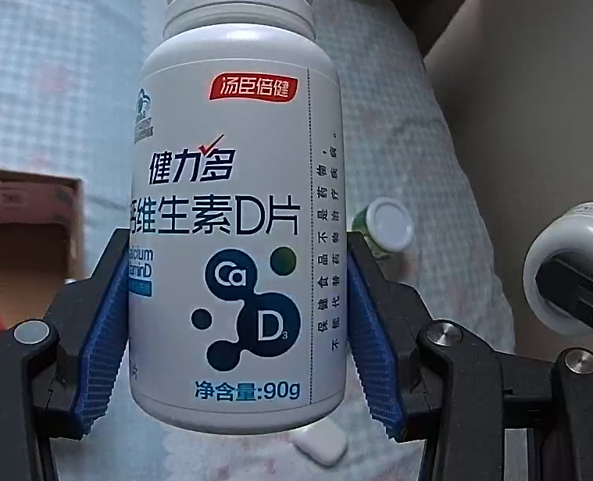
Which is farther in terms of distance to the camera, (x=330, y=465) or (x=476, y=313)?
(x=476, y=313)

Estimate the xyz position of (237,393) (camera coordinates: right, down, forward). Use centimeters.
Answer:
(-1.0, 2.9, 8.8)

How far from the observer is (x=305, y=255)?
0.301ft

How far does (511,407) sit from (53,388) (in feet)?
0.250

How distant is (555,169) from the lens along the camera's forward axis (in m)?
0.744

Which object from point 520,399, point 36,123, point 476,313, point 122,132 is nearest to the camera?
point 520,399

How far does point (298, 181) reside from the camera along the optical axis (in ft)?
0.299

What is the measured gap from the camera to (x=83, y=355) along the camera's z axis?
7.5 cm

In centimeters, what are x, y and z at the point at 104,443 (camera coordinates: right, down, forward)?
(-16.1, 19.2, 38.2)

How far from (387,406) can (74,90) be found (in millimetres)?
507

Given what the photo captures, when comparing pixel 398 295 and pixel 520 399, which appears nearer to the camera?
pixel 520 399

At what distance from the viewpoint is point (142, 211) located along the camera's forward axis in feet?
0.308

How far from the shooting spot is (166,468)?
400mm

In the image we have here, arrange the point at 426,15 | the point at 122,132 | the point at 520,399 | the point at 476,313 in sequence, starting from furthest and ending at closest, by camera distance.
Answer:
the point at 426,15 → the point at 476,313 → the point at 122,132 → the point at 520,399

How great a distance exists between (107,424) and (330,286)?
37.7cm

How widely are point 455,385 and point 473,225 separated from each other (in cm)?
67.7

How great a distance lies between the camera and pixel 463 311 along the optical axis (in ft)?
2.040

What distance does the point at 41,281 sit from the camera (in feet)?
1.312

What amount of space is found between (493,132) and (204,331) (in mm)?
889

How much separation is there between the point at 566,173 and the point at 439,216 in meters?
0.273

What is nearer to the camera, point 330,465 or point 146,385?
point 146,385

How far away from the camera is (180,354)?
0.089 meters

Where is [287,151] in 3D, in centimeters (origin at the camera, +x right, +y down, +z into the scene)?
(-0.2, -1.7, 9.0)
